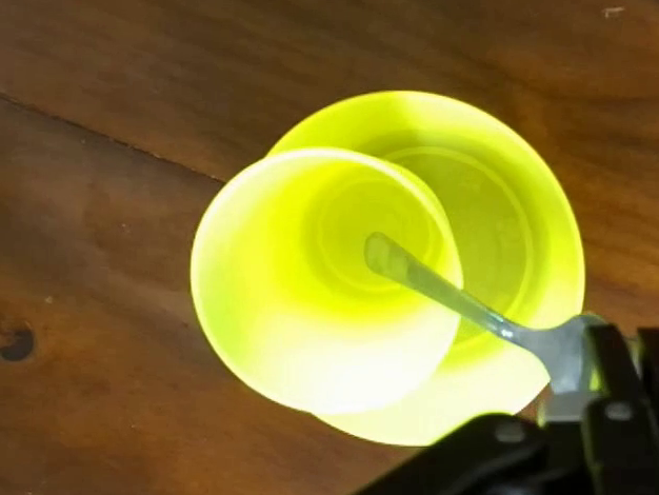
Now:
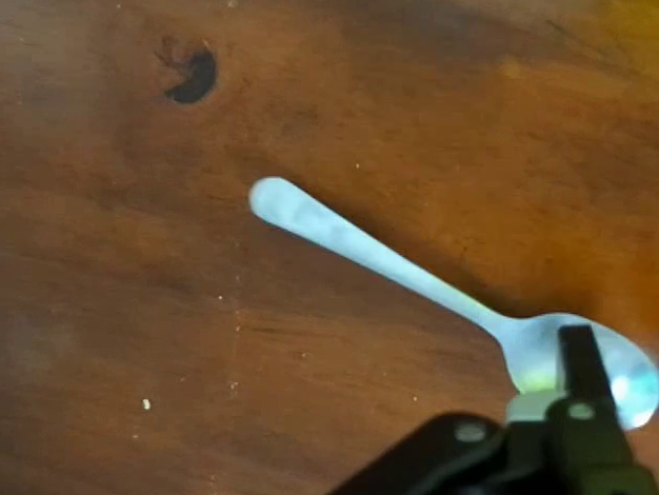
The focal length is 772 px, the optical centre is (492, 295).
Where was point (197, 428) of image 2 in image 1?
out of view
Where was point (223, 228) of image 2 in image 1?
[34, 448]
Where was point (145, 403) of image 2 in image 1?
out of view
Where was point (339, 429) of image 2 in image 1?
out of view
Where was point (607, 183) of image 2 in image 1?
[303, 469]
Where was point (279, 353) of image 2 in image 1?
out of view
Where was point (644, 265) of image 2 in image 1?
out of view
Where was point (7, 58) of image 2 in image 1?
out of view
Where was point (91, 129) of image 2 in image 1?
out of view
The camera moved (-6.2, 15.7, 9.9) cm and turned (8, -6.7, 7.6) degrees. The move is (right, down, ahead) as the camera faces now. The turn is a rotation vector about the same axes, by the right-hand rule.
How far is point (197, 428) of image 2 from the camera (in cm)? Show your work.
Match in image 1: out of view, so can't triangulate
Depth by eye ≈ 25.1 cm
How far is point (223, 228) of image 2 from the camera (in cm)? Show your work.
Match in image 1: (34, 448)
Lens distortion: small
With the camera's turn undone = (34, 448) rotated by (-8, 6.7, -7.6) degrees = (163, 605)
Parallax in y = 605 - 228 = 377 px
Pixels from centre = 605 - 295 = 310 px
Depth = (focal length · move down - pixels from centre · move ahead) / parallax = (772 · 15.7 - 310 · 9.9) / 377 = (12120.4 - 3069) / 377 = 9051.4 / 377 = 24.0 cm
